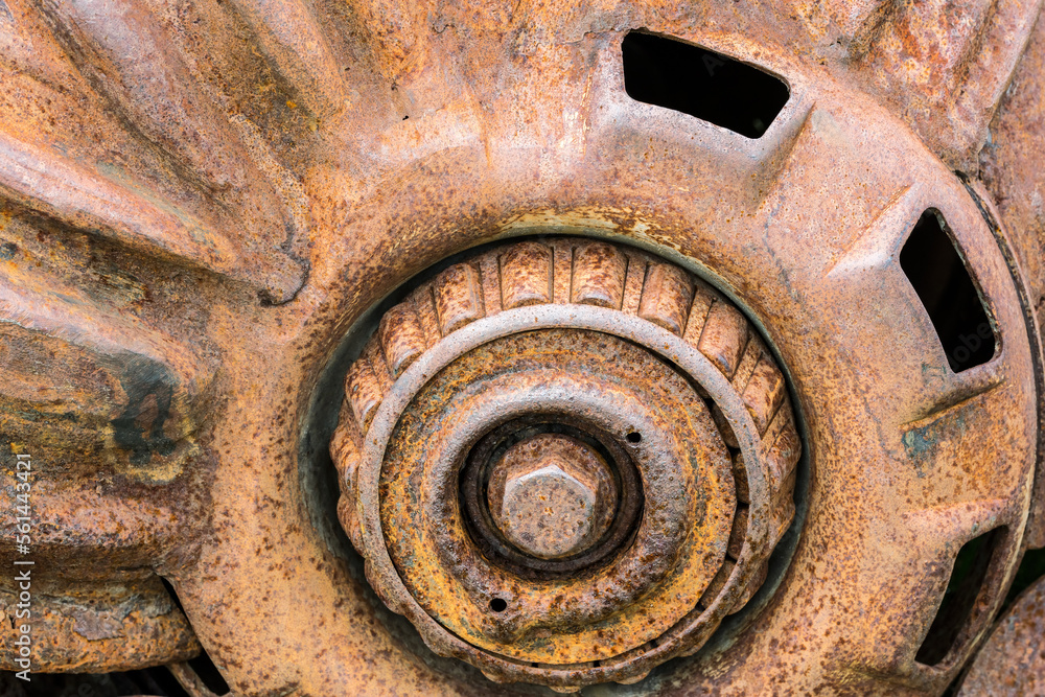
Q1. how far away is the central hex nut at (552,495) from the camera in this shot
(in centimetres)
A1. 42.2 cm.

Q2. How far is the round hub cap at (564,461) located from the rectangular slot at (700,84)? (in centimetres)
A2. 15.2 cm.

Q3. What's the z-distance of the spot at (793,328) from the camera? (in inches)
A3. 17.1 in.

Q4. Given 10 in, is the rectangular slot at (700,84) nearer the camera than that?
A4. No.

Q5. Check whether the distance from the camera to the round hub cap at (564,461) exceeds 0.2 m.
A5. Yes.

